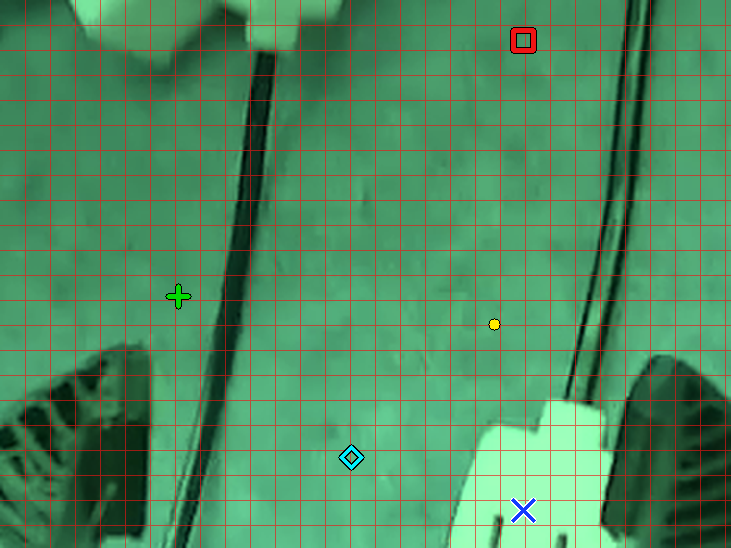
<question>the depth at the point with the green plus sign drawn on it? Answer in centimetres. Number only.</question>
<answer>29.3</answer>
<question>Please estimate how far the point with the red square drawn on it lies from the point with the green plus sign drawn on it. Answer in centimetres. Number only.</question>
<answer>10.4</answer>
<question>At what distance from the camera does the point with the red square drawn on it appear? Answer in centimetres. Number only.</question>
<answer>26.5</answer>
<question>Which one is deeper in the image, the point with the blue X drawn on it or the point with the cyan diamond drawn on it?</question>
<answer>point with the cyan diamond drawn on it</answer>
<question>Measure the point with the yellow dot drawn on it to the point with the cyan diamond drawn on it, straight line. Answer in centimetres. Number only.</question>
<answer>4.3</answer>
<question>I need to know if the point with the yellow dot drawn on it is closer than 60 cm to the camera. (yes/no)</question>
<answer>yes</answer>
